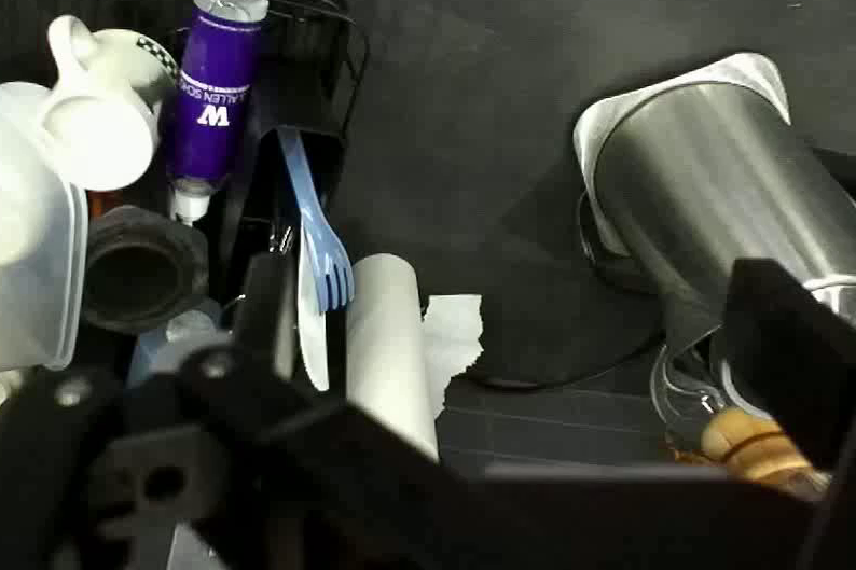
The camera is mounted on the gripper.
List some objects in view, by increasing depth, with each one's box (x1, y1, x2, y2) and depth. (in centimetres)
1. white mug: [38, 16, 177, 191], 50.0 cm
2. blue plastic fork: [278, 128, 355, 312], 51.9 cm
3. white paper roll: [346, 254, 438, 460], 61.4 cm

